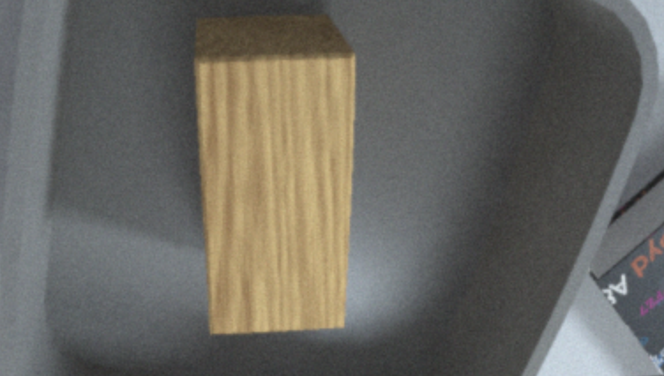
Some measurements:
Let me know whether the tray at (438,209) is farther from the camera than 10 cm.
Yes.
Point (511,235) vs the block at (274,170), which is nearer the lens?
block at (274,170)
Could you estimate how far point (264,276) is from the camera (cm)?
16.5
Which of point (424,85) and point (260,168) is at the greater distance from the camera?
point (424,85)
Quick one: depth of point (198,43) (cm)?
15.3
